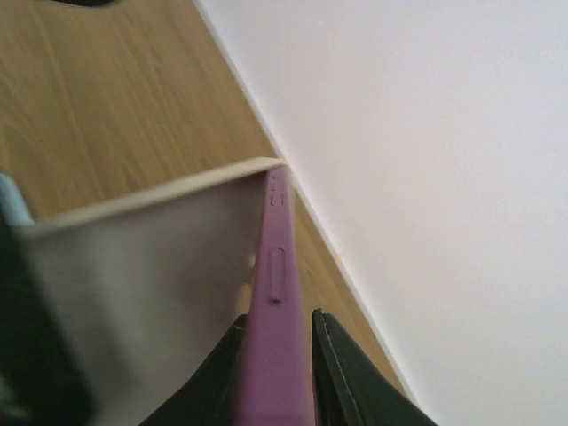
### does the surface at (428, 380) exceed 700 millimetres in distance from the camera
No.

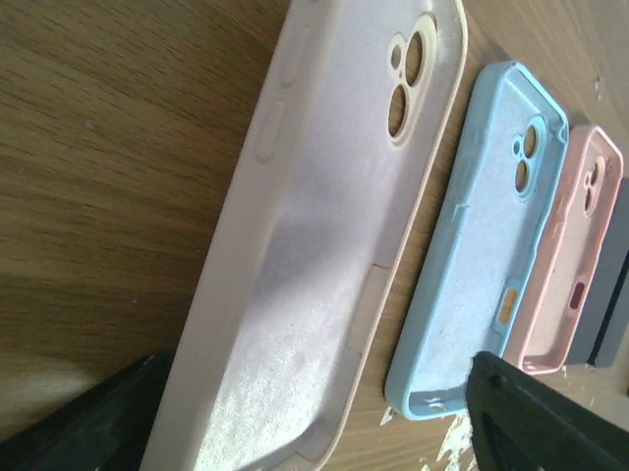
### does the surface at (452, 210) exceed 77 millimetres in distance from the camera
Yes.

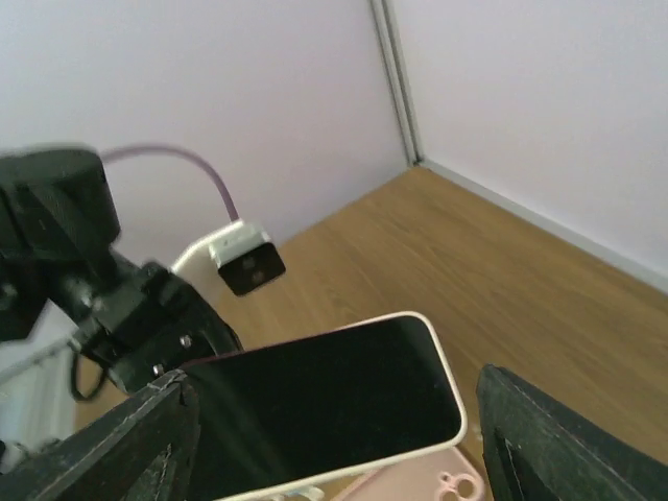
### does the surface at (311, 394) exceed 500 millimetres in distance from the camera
No.

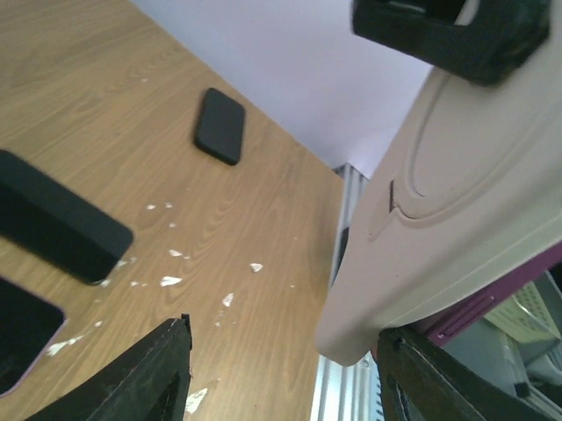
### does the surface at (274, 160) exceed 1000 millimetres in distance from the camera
No.

